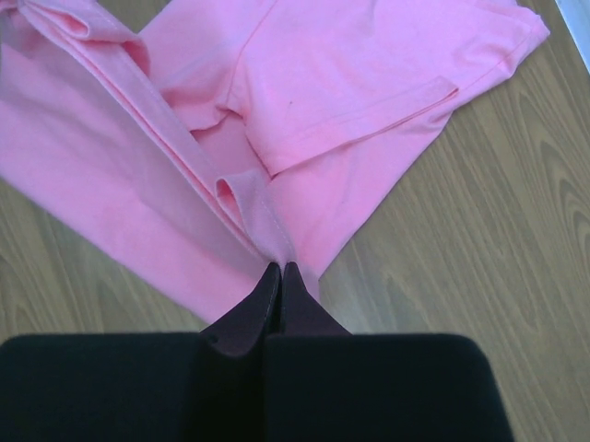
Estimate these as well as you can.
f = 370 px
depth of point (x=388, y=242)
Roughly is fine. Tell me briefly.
The depth is 30 cm.

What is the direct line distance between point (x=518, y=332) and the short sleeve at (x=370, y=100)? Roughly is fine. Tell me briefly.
The distance is about 23 cm.

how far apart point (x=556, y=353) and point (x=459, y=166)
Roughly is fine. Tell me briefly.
Roughly 17 cm.

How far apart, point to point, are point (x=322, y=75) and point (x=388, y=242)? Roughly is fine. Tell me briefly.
My estimate is 15 cm.

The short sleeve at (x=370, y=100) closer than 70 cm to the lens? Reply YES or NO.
YES

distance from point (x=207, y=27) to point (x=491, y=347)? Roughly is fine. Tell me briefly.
Close to 35 cm.

